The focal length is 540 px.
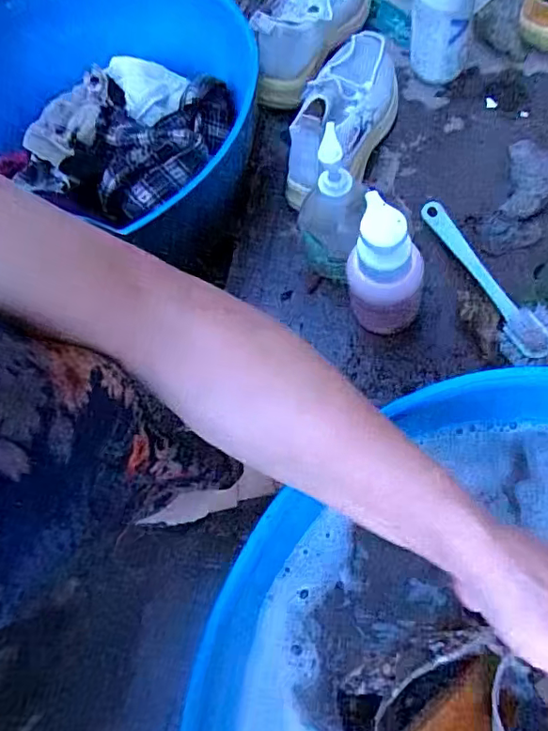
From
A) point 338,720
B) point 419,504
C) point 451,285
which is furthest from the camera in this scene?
point 451,285

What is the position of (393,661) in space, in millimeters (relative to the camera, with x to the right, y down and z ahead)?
(75, 176, 331)

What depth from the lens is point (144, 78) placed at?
0.63 m

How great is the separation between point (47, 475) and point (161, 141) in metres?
0.46

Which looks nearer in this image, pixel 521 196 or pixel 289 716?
pixel 289 716

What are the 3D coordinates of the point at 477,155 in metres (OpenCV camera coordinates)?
(0.234, -0.241, 0.573)

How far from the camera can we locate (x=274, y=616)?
0.35m

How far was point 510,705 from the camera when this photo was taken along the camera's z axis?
1.019 ft

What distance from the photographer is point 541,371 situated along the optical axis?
0.31 meters

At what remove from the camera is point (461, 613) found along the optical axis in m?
0.33

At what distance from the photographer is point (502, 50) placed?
60.8 cm

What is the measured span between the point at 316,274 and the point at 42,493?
0.41 metres

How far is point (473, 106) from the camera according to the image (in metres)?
0.59

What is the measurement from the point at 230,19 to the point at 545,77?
0.38 meters

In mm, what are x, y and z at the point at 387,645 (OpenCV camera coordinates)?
(73, 169, 336)

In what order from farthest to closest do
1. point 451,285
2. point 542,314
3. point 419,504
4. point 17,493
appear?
point 451,285 > point 542,314 > point 419,504 > point 17,493

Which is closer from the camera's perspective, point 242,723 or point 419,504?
point 419,504

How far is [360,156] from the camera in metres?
0.57

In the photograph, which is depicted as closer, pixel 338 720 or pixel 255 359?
pixel 255 359

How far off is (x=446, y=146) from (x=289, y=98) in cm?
19.3

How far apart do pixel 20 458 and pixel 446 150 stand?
0.57 meters

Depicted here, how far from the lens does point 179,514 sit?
48.6 cm
